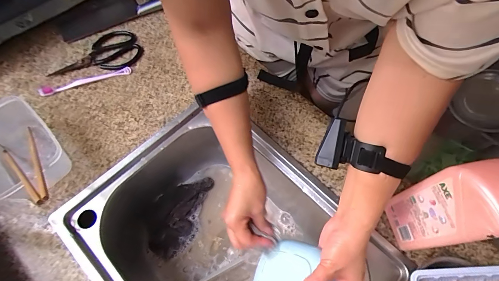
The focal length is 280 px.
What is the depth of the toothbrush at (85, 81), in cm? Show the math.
Edges: (38, 92), (132, 71)
True span parallel to the image plane: about 19.5 cm
Apparent span = sqrt((132 - 38)^2 + (92 - 71)^2) = 96 px
Distance = focal length * true span / apparent span = 280 * 19.5 / 96 = 56.9 cm
